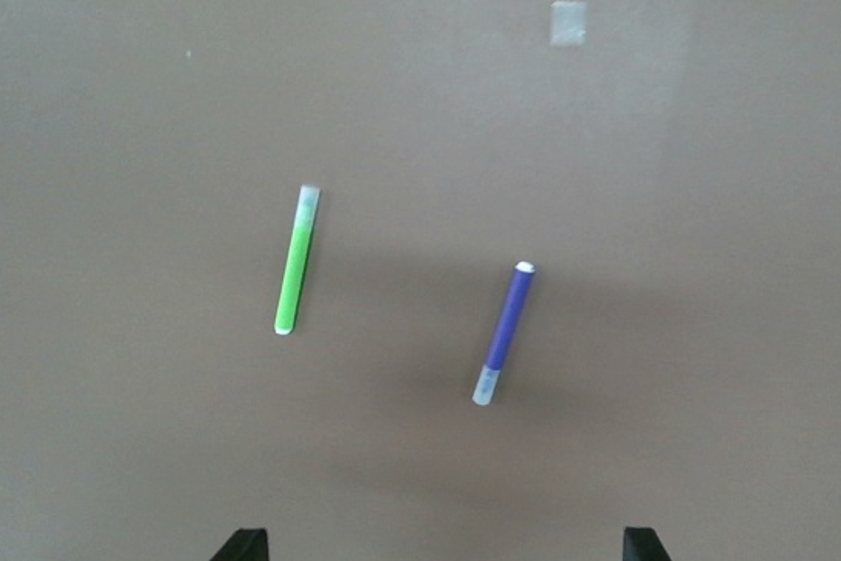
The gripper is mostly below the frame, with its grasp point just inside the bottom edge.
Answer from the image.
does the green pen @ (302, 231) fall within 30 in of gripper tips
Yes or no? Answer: Yes
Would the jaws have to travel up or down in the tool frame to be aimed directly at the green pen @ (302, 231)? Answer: Up
